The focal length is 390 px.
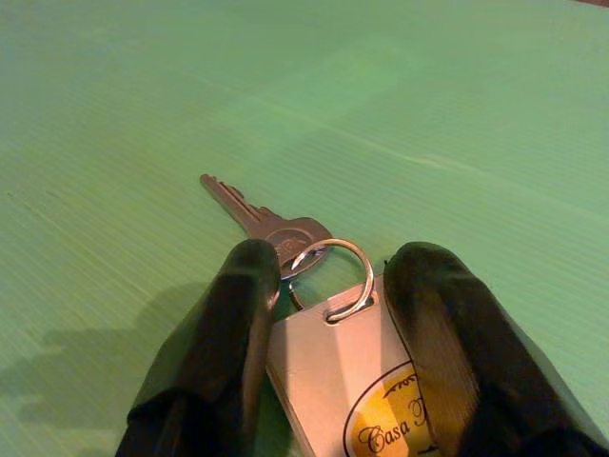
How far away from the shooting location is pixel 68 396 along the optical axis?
0.100 metres

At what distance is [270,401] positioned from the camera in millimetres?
94

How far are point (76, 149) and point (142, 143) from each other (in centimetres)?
2.9

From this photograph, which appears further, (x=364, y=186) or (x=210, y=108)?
(x=210, y=108)

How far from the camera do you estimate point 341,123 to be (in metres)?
0.166

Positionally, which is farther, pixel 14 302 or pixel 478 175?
pixel 478 175

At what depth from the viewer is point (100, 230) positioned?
13.6cm

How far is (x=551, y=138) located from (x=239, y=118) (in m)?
0.129

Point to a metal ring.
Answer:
(333, 276)

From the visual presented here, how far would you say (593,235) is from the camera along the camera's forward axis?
12.6 centimetres

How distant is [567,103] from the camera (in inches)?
6.54

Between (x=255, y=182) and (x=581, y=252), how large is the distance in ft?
0.366

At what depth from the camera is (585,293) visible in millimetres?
114

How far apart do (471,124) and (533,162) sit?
0.095 feet

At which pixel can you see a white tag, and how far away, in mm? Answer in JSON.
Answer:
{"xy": [328, 366], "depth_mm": 93}

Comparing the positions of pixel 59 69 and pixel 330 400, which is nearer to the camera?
pixel 330 400

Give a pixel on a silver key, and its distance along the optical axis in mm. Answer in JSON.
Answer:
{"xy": [271, 228], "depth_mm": 129}

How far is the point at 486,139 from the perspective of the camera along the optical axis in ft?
0.509

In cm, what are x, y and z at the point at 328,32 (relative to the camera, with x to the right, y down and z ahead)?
(1.1, -10.7, 21.1)

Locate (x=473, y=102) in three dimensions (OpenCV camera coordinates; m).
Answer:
(0.072, -0.056, 0.170)
